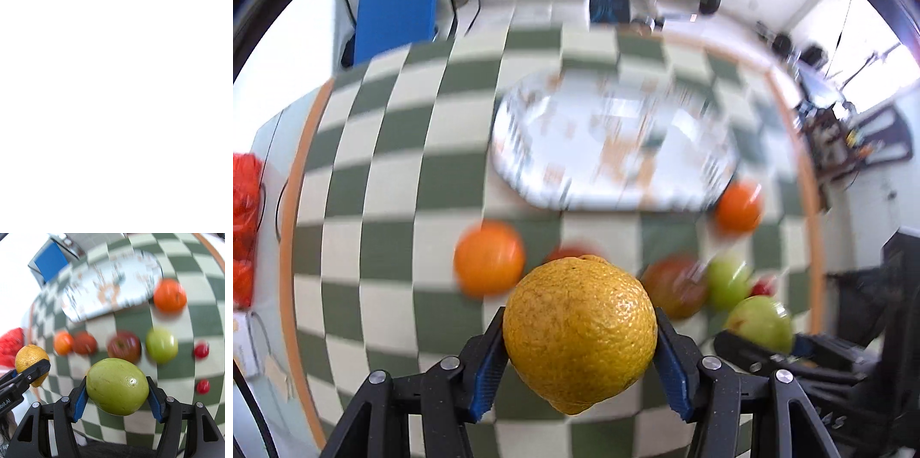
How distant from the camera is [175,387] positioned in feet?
0.568

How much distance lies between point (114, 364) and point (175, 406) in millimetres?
63

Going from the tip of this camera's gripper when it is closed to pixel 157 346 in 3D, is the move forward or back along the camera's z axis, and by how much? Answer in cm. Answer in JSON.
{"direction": "forward", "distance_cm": 2.7}

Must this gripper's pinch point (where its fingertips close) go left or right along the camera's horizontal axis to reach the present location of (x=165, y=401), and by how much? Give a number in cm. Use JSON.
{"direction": "right", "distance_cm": 3.5}

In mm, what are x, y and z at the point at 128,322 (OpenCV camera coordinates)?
(34, -50, 221)

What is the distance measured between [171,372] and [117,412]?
15.0 cm

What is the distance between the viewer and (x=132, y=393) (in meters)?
0.078

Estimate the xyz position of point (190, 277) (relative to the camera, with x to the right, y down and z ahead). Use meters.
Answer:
(0.170, -0.156, 0.152)

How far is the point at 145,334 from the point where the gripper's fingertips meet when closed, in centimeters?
11.6

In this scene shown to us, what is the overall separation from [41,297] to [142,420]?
2.158ft

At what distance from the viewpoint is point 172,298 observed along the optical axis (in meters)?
0.140

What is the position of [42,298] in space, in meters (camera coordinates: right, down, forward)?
(-0.360, -0.243, 0.421)

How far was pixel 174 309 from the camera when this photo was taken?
0.502ft

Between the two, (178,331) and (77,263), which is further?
(77,263)

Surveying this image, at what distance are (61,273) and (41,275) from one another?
0.832 metres

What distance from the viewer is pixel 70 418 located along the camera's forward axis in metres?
0.059

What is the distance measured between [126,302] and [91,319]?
0.340 ft

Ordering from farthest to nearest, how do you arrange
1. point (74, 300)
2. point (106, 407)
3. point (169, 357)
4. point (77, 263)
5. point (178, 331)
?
point (77, 263)
point (74, 300)
point (178, 331)
point (169, 357)
point (106, 407)

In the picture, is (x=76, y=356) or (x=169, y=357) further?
(x=76, y=356)

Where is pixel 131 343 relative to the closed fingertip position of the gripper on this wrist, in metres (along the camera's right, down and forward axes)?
(0.023, -0.046, 0.041)

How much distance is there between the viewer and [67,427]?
0.047 meters

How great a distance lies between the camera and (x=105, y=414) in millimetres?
248

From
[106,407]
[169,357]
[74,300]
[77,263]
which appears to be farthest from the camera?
[77,263]

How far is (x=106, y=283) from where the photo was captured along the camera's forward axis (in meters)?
0.238

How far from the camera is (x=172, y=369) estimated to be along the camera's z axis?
179 millimetres

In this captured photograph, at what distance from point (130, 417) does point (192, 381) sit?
16.7 cm

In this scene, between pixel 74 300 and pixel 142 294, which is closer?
pixel 142 294
